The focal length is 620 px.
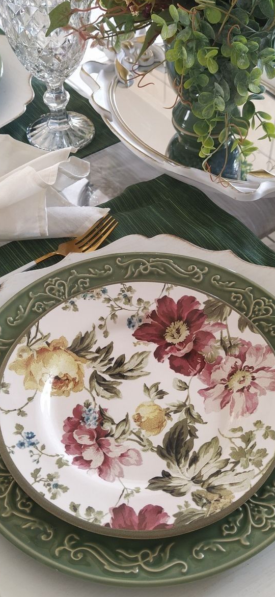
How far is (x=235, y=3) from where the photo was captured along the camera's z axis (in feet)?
1.95

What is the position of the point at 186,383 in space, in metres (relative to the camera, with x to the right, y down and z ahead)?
(0.04, 0.07, 0.53)

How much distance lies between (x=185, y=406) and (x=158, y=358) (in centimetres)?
6

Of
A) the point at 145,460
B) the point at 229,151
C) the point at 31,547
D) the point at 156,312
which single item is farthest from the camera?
the point at 229,151

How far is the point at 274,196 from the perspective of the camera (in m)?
0.73

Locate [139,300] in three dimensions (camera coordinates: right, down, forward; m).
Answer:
(0.00, 0.00, 0.58)

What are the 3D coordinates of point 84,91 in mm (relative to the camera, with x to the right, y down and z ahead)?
(-81, -314, 934)

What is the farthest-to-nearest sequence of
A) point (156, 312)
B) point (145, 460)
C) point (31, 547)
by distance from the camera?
point (156, 312), point (145, 460), point (31, 547)

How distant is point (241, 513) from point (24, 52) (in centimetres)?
59

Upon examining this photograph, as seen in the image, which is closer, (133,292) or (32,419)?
(32,419)

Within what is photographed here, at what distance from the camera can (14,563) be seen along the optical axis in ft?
1.38

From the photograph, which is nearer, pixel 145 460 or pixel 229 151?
pixel 145 460

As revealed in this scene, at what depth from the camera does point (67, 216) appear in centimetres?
68

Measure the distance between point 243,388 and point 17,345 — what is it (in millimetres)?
194

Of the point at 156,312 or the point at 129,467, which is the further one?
the point at 156,312

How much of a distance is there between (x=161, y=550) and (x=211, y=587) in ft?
0.13

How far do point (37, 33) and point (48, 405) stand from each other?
461mm

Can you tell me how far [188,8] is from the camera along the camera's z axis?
637mm

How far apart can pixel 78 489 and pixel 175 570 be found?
0.31 ft

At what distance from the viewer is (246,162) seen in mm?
778

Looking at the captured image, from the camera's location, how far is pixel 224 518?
427mm

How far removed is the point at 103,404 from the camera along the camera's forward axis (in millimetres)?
524

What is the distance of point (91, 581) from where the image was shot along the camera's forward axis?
0.40 m
